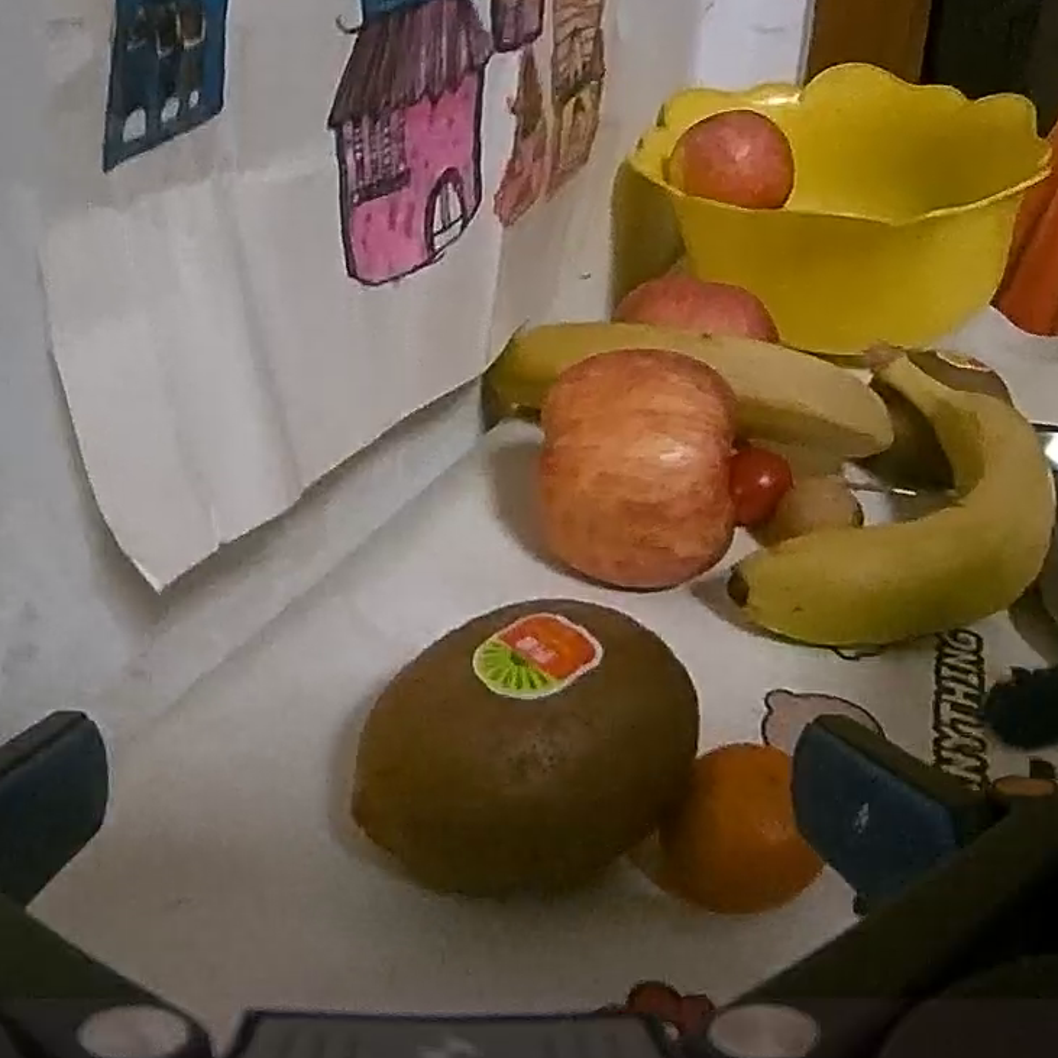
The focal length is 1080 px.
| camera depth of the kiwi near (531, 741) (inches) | 6.8 |
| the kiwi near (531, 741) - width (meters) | 0.061 |
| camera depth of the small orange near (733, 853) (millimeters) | 184 |
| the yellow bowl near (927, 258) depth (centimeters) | 44.1 |
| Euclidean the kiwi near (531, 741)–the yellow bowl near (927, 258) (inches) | 14.2 |
